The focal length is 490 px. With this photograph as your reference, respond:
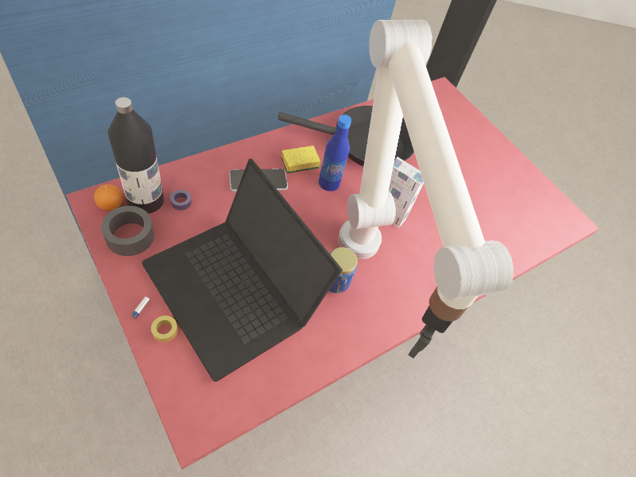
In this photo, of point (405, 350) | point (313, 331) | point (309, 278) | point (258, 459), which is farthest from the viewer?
point (405, 350)

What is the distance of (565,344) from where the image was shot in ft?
7.300

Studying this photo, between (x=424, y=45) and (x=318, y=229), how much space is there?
531 millimetres

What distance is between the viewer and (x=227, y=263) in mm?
1141

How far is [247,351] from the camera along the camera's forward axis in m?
1.031

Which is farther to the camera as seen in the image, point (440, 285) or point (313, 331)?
point (313, 331)

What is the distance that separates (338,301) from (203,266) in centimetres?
32.3

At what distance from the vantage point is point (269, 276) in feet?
3.694

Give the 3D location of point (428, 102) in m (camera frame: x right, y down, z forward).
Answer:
(0.185, -0.228, 0.818)

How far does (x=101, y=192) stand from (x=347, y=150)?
0.596m

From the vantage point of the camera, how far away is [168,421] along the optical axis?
3.093ft

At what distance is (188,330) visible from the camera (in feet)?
3.405

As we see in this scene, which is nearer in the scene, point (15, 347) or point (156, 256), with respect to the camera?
point (156, 256)

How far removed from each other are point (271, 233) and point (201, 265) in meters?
0.188

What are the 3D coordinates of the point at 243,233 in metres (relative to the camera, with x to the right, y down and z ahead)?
(-0.176, -0.012, 1.160)

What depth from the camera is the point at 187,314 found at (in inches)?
41.63

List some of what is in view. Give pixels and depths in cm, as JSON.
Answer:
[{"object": "bottle", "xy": [335, 156], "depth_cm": 121.5}, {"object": "box", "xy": [404, 188], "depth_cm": 118.3}, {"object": "sponge", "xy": [300, 159], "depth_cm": 133.4}]

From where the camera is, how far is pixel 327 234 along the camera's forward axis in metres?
1.245
